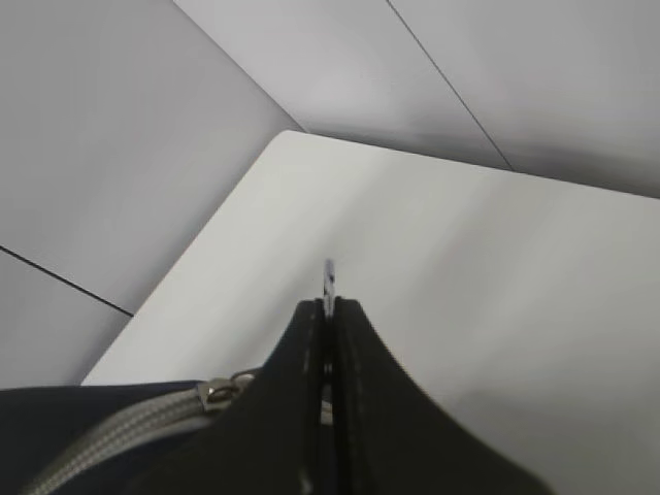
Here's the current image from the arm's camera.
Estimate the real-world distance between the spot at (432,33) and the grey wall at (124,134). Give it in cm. 47.1
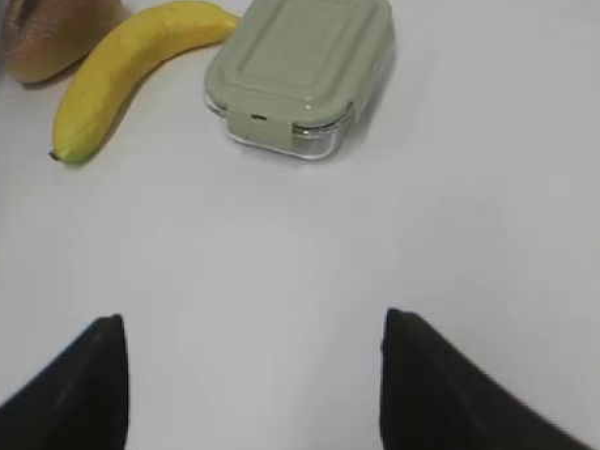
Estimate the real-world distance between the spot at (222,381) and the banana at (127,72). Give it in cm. 25.1
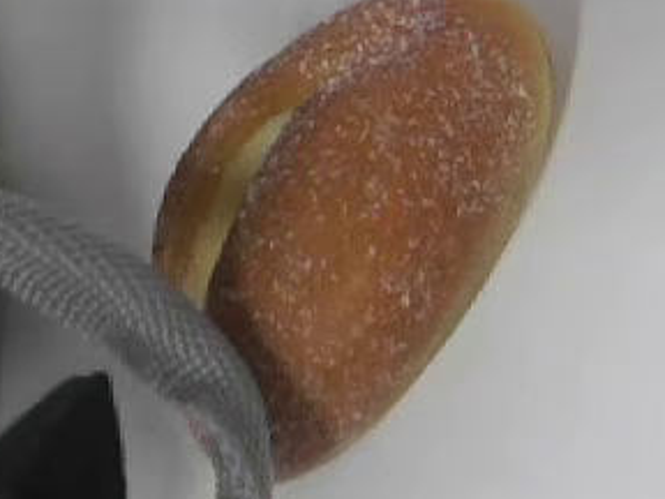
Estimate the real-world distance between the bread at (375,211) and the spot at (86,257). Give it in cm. 5.2
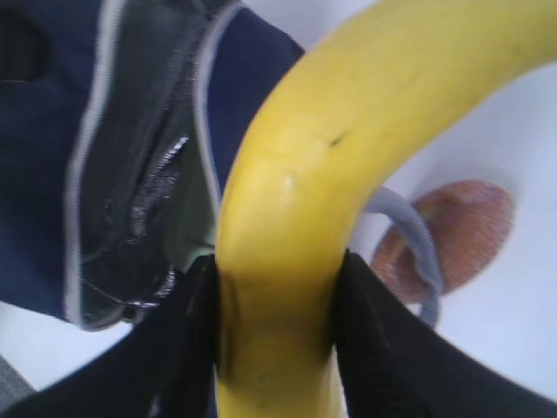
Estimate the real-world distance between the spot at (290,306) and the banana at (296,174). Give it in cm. 3.1
